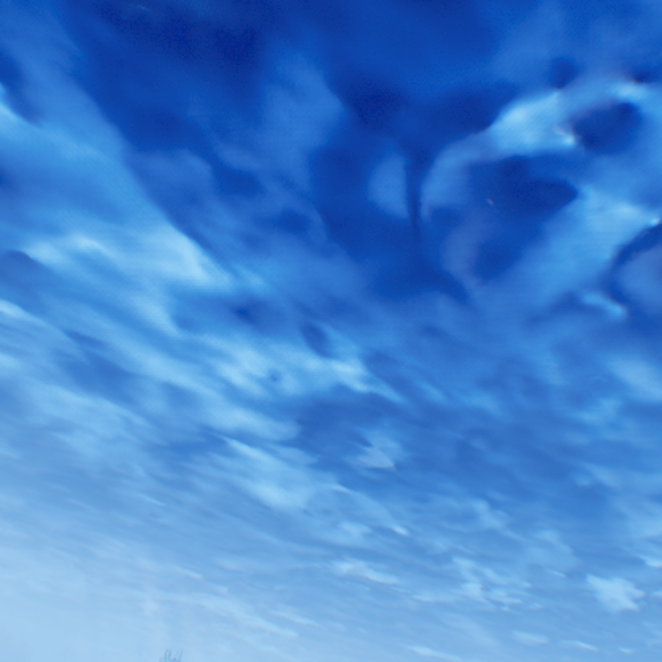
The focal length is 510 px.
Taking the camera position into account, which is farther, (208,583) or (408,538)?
(208,583)

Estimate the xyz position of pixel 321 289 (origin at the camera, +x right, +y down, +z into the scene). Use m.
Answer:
(-0.22, -0.76, 9.35)

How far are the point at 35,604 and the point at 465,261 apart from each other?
181 feet

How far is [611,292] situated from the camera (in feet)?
28.0

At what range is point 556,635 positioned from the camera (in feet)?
74.6

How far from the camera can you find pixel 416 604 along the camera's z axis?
23.0 m

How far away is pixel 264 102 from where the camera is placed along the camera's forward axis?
685cm

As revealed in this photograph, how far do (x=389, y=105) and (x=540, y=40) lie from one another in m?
1.77

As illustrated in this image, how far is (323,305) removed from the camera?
9.65 metres

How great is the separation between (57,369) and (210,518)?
945 centimetres

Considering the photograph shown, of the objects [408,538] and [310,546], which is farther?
[310,546]

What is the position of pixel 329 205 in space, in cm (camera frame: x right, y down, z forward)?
(-6, -195, 796)

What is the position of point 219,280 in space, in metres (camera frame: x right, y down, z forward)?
(-2.15, -0.97, 9.52)

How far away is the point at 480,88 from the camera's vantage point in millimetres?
6435

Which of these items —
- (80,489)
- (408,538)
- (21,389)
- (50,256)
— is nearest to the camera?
(50,256)

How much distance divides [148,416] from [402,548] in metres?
10.2

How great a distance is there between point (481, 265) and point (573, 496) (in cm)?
816

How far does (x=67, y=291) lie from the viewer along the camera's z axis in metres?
10.4

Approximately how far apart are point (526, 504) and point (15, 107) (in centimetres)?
1464

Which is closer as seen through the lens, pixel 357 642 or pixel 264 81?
pixel 264 81

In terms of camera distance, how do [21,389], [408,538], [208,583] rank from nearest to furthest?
1. [21,389]
2. [408,538]
3. [208,583]

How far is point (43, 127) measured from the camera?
24.7 feet

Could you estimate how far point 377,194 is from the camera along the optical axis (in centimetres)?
771
